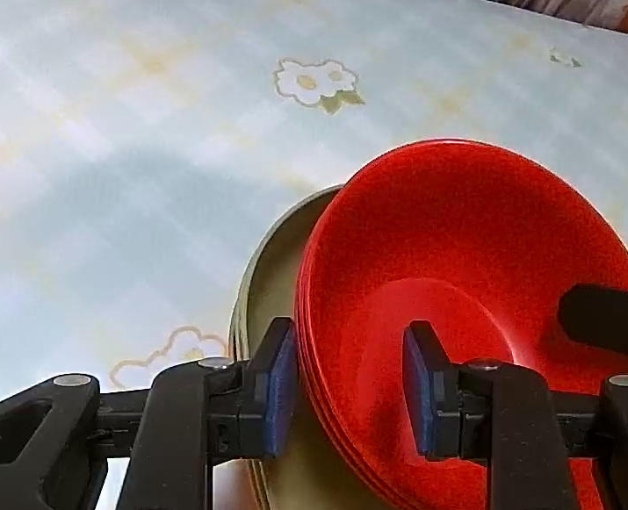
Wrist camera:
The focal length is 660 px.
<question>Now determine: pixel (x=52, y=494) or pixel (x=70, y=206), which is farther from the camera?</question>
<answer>Pixel (x=70, y=206)</answer>
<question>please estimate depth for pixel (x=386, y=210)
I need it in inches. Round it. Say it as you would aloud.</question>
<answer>Seven inches</answer>
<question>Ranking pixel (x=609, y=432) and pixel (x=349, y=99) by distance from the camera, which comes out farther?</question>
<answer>Pixel (x=349, y=99)</answer>
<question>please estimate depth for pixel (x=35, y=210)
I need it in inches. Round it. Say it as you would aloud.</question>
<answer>Nine inches</answer>
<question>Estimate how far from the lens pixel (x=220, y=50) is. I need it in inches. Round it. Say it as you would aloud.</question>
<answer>Eleven inches</answer>
